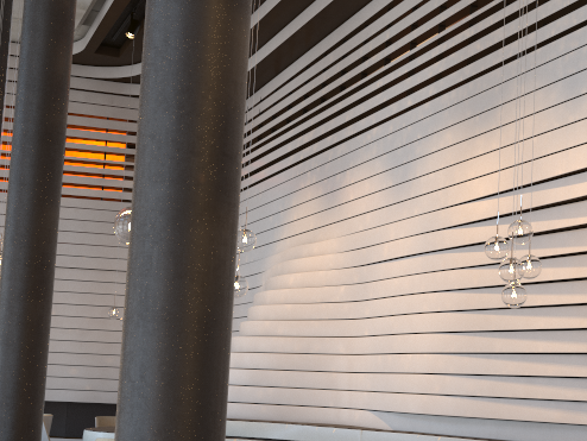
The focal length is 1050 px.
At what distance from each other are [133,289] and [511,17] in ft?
18.7

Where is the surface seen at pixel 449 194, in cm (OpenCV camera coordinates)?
(135, -23, 901)

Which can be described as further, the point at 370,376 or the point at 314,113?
the point at 314,113

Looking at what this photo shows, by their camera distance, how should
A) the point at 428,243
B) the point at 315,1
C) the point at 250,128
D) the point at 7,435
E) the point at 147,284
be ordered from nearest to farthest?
the point at 147,284, the point at 7,435, the point at 428,243, the point at 315,1, the point at 250,128

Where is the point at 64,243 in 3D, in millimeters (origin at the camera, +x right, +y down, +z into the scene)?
(-3391, 350, 16064)

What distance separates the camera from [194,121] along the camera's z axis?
144 inches

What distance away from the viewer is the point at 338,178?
11450 mm

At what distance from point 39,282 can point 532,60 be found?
4.03 meters

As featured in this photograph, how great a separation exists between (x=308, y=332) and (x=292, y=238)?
1854mm

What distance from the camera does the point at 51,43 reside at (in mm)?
7996

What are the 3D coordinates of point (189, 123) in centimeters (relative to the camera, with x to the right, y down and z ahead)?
(-35, -33, 365)

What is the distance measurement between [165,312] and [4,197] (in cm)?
1298

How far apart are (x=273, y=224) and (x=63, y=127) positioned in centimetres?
551

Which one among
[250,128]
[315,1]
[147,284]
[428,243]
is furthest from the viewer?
[250,128]

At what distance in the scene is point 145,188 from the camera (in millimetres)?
3659

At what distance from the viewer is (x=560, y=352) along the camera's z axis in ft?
25.7

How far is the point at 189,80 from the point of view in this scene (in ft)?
12.0

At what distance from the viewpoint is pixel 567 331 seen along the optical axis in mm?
7815

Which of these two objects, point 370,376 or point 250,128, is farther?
point 250,128

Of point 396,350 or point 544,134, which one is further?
point 396,350

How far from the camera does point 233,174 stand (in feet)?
12.2

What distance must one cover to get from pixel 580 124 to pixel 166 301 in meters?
4.57

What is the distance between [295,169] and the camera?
41.9 ft
